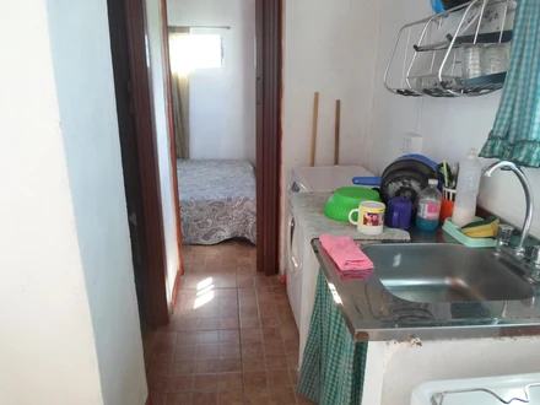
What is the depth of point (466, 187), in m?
1.238
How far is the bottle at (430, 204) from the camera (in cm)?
126.4
